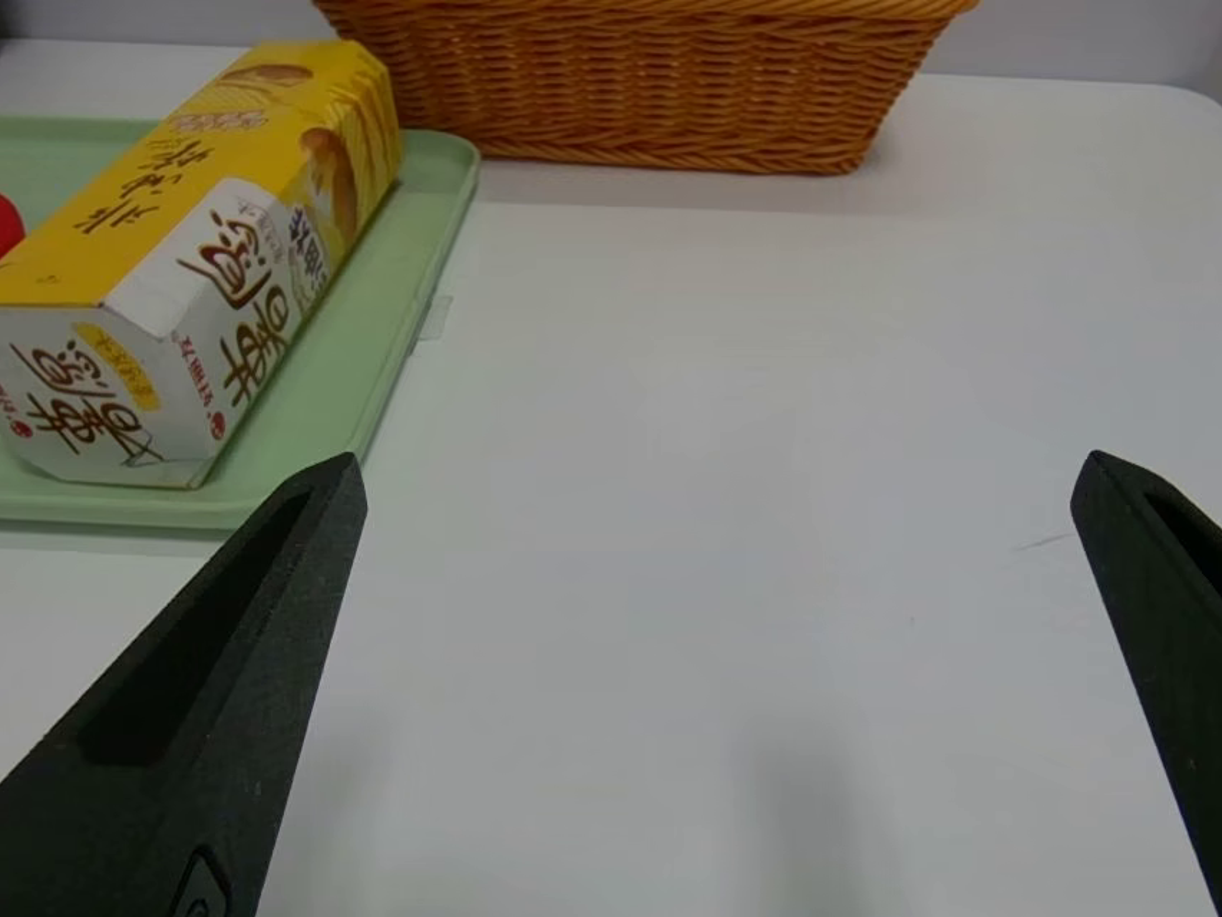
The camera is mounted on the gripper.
> Is the yellow carton @ (x=121, y=332) less broad than 20 cm? Return JSON.
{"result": true}
> If the gripper picked up the orange basket @ (x=669, y=83), would it bring it closer to the camera or farther from the camera to place it at the yellow carton @ (x=121, y=332)? Return JSON.
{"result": "closer"}
> So in this shot, is the yellow carton @ (x=121, y=332) right or left of the orange basket @ (x=669, y=83)? Return JSON.
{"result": "left"}
> In the displayed image, does the yellow carton @ (x=121, y=332) lie down or up relative to the orange basket @ (x=669, y=83)? Return JSON.
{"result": "down"}
